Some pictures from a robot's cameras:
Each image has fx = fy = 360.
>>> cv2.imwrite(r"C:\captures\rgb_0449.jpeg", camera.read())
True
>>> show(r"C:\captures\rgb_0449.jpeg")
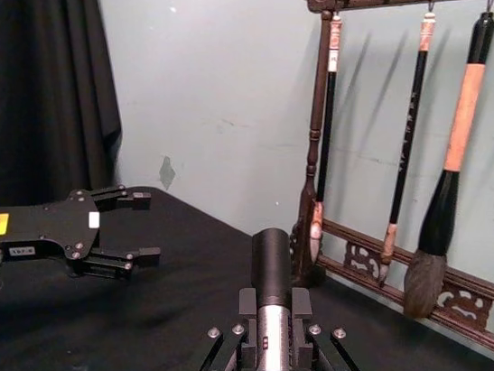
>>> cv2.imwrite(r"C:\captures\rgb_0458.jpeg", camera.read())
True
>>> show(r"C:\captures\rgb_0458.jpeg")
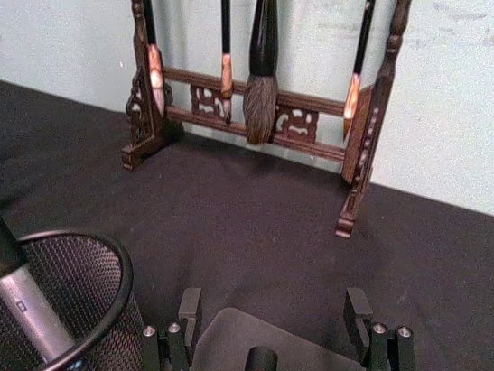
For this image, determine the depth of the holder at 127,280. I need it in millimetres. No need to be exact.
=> Approx. 159 mm.
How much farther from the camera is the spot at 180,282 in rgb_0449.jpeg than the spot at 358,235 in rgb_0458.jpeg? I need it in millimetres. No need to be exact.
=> 143 mm.
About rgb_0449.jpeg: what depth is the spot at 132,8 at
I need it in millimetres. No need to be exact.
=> Approx. 769 mm.
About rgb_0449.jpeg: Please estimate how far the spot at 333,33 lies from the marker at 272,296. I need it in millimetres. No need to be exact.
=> Approx. 267 mm.
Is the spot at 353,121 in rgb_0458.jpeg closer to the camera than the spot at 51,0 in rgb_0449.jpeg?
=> Yep.
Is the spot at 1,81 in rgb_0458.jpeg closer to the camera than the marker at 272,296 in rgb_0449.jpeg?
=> Nope.
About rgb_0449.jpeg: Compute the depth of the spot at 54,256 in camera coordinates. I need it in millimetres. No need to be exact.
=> Approx. 310 mm.
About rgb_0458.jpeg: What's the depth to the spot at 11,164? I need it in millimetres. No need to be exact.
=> Approx. 420 mm.
